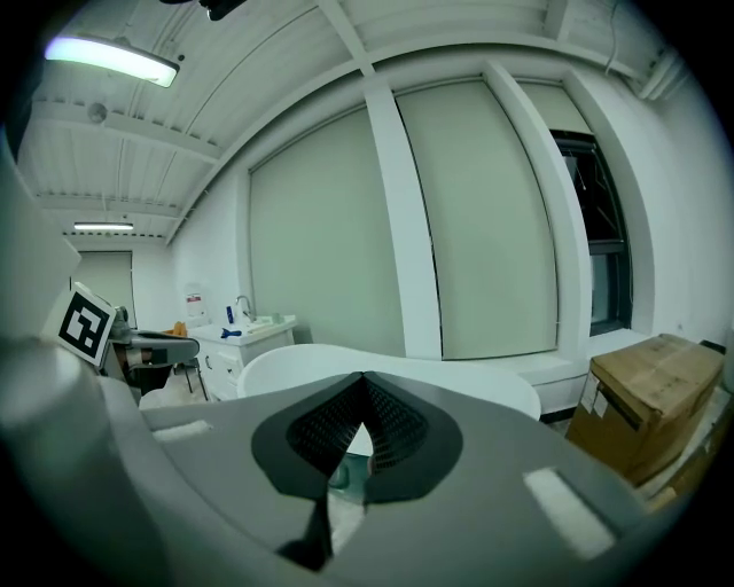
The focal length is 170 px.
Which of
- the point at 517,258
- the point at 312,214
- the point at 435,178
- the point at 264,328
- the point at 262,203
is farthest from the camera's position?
the point at 262,203

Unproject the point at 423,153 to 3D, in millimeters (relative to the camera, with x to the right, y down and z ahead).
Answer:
(373, -904, 927)

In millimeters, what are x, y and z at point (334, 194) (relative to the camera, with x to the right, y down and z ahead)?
(-239, -721, 1180)

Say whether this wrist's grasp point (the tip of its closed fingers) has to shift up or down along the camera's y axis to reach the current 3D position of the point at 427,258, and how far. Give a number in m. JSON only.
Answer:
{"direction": "up", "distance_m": 0.225}

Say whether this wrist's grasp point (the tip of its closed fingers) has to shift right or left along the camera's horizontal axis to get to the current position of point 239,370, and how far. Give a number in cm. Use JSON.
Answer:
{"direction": "left", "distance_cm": 74.1}

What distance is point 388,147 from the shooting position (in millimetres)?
886

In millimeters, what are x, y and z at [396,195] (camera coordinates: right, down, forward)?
(168, -543, 902)

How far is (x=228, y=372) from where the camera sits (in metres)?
0.892

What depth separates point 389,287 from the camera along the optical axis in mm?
1092

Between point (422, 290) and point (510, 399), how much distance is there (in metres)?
0.661

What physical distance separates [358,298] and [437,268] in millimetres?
547

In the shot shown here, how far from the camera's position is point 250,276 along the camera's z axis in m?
1.595

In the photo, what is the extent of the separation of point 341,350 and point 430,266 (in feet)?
2.360

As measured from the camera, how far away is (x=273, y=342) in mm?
1044

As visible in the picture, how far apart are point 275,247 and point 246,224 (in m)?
0.567

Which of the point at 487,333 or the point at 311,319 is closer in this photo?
the point at 487,333

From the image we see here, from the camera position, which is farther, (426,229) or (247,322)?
(247,322)

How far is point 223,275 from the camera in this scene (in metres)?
1.608

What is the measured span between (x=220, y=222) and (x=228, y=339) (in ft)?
5.228

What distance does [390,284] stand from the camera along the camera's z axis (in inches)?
42.90

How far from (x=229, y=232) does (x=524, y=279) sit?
2.522 m

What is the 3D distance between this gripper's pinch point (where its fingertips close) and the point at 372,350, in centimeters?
112.0

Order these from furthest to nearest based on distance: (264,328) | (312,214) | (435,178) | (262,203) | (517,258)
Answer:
(262,203) > (312,214) > (264,328) > (435,178) > (517,258)

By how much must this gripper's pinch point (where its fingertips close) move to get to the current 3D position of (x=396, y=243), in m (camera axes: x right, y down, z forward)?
(0.170, -0.315, 0.820)

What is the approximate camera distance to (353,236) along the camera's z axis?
115.2 centimetres

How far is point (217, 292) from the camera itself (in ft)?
5.569
